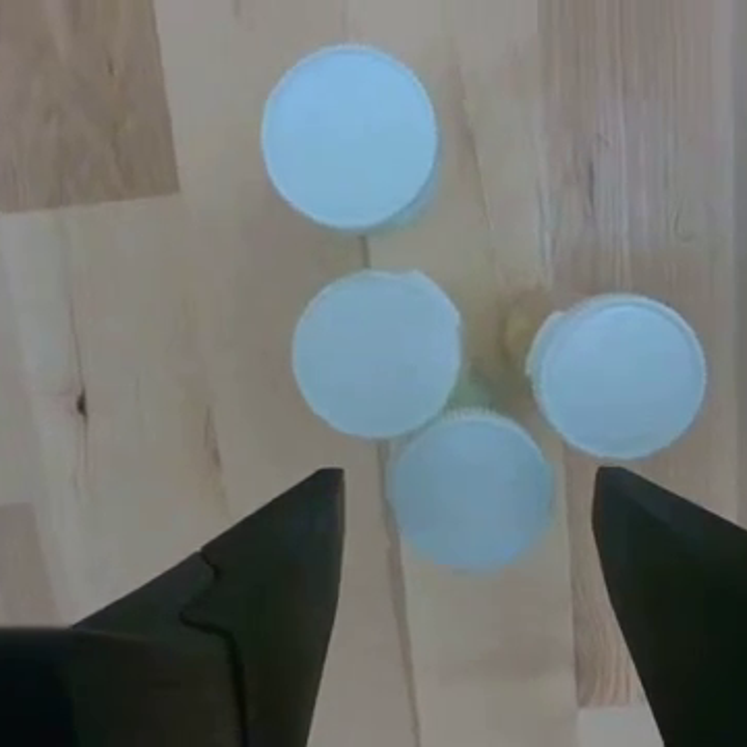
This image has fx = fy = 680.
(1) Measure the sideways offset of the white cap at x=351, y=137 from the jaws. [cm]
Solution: left 1.9 centimetres
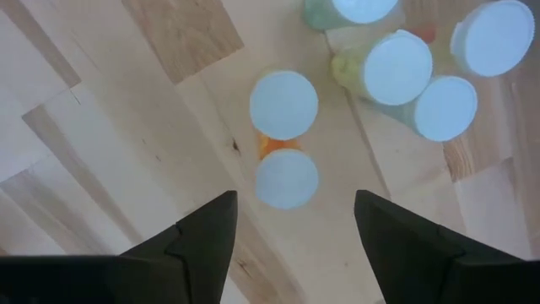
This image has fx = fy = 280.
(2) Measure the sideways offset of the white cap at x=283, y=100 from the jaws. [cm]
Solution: left 0.6 centimetres
